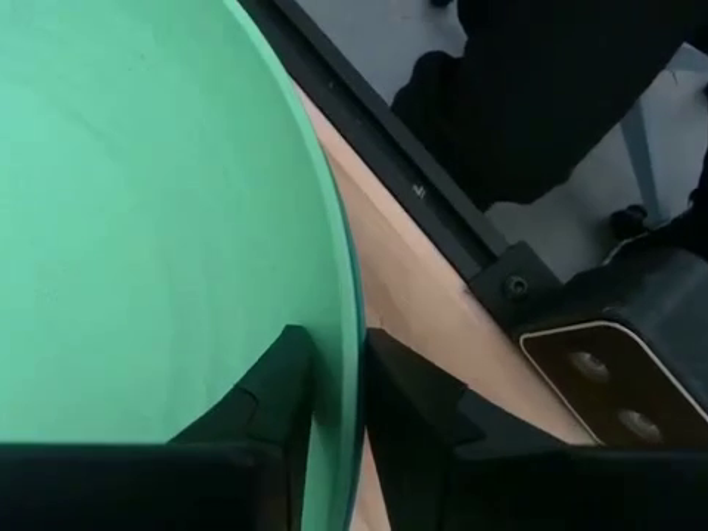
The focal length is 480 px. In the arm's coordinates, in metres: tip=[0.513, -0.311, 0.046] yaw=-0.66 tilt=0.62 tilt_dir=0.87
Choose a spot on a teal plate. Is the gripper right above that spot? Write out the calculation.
Teal plate: pixel (84, 241)
Going straight down, the gripper lands at: (341, 353)
Gap right in the image ≈ -0.074 m
Gap up in the image ≈ 0.036 m
Image right, in the arm's axes = (cos(yaw), sin(yaw)) = (cos(-0.66), sin(-0.66)) = (0.790, -0.613)
Image up, in the arm's axes = (-sin(yaw), cos(yaw)) = (0.613, 0.790)
Move = gap right * image right + gap up * image up = -0.074 * (0.790, -0.613) + 0.036 * (0.613, 0.790) = (-0.036, 0.074) m
New position = tip + move = (0.513, -0.311) + (-0.036, 0.074) = (0.477, -0.237) m
Distance to move = sqrt((-0.036)^2 + 0.074^2) = 0.082 m
Lined up (within 0.02 m)? 0.082 >= 0.02, so no
